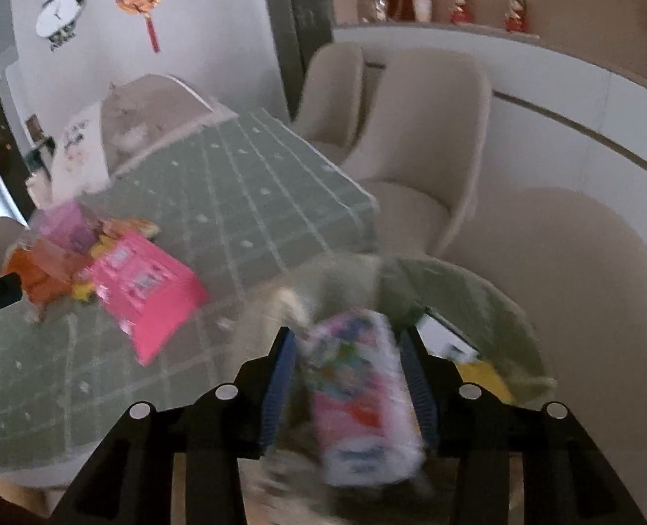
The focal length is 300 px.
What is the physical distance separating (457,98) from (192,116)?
0.760m

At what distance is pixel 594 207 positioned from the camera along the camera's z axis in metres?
0.149

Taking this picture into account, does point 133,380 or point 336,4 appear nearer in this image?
point 133,380

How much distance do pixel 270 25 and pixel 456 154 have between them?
1.867 m

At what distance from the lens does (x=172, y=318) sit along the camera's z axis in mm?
269

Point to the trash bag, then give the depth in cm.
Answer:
(517, 322), 19.7 cm

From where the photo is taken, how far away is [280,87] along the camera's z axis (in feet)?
6.660

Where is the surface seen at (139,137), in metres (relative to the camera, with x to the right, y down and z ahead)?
(-0.551, -0.363, 0.715)

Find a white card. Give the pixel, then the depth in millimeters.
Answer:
(449,335), 222 millimeters

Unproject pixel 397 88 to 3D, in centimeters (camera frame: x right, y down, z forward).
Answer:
(21.3, -52.7, 78.0)

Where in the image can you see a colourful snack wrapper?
[362,390]

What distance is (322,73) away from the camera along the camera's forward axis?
108.2cm

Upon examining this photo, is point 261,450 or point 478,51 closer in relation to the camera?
point 261,450

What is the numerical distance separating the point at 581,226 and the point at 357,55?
1044 millimetres

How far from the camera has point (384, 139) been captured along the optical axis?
88.5cm

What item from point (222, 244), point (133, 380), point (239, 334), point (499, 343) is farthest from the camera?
point (222, 244)

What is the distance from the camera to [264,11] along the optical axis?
1.565 metres

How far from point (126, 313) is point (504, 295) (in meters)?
0.349

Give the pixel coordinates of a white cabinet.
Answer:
(591,117)

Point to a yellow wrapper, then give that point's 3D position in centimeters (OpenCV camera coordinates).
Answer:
(485, 377), at (11.9, 8.6, 18.9)

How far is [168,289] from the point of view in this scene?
0.262m

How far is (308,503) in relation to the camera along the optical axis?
0.111m

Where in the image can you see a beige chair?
(591, 274)
